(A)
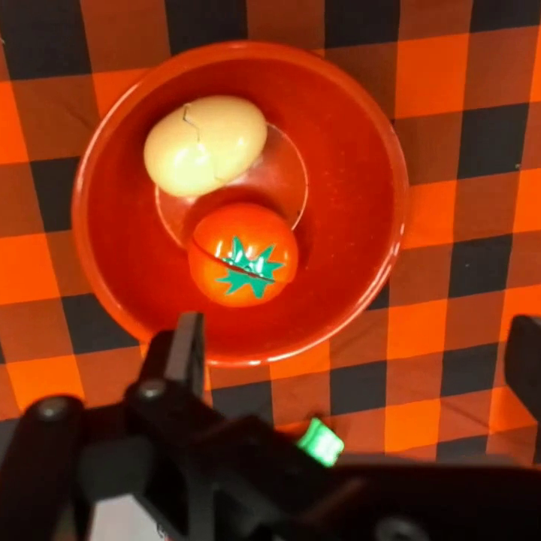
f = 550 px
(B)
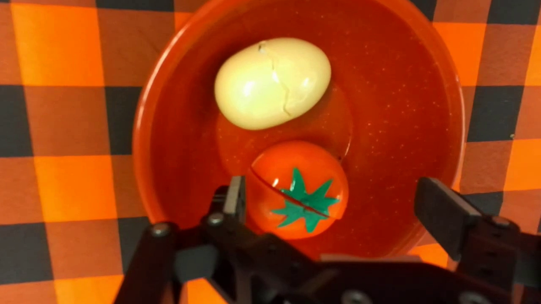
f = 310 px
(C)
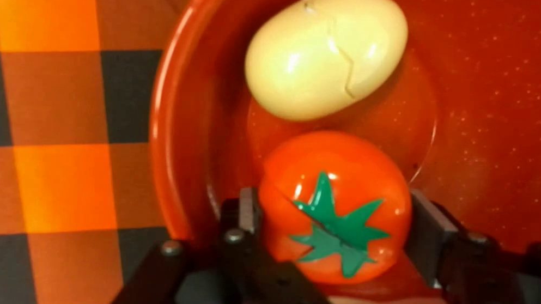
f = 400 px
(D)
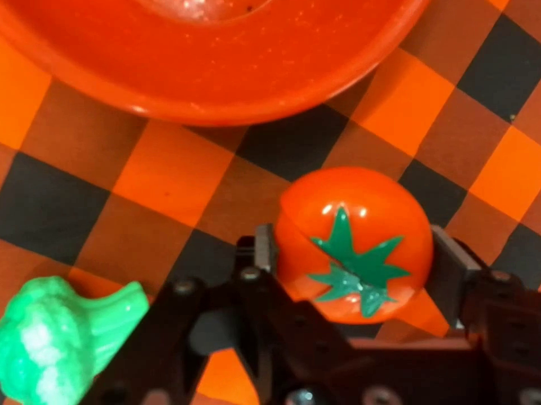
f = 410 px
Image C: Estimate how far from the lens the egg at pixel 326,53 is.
Approximately 14.0 cm.
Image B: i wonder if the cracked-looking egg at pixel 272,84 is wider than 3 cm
Yes
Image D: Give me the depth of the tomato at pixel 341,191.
I'd estimate 14.6 cm.
